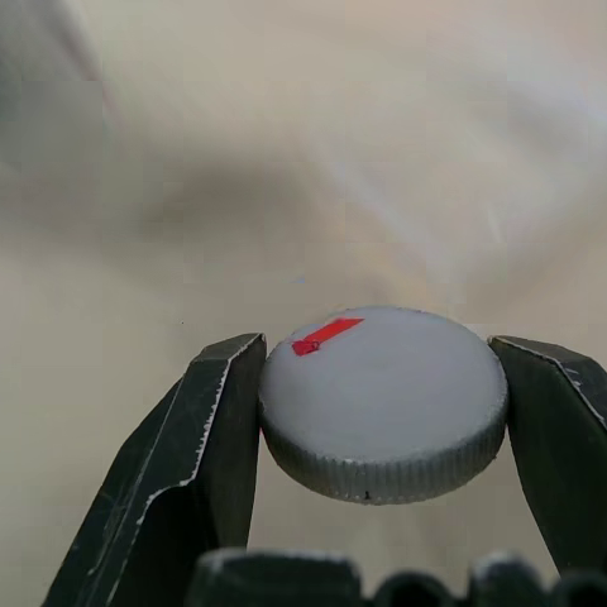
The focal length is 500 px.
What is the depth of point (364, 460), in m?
0.076
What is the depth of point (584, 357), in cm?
7.8
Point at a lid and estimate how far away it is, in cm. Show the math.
Location: (381, 400)
Endpoints: (261, 405), (506, 405)
Size in the image = 506 − 261 = 245 px
True size ≈ 4.3 cm
Depth = focal length × true size ÷ size in the image = 500 × 4.3 ÷ 245 = 8.8 cm
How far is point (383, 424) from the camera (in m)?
0.081
